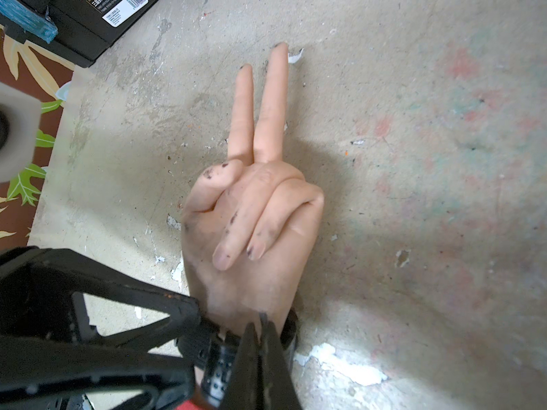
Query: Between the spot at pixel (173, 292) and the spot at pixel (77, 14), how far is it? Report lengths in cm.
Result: approximately 45cm
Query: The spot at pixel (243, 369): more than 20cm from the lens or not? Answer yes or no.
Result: no
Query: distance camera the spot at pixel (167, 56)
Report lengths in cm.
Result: approximately 29cm
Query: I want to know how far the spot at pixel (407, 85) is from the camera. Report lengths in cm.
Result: approximately 15cm
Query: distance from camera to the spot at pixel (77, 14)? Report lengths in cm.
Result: approximately 33cm
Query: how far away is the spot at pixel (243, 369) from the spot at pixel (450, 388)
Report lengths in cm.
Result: approximately 11cm
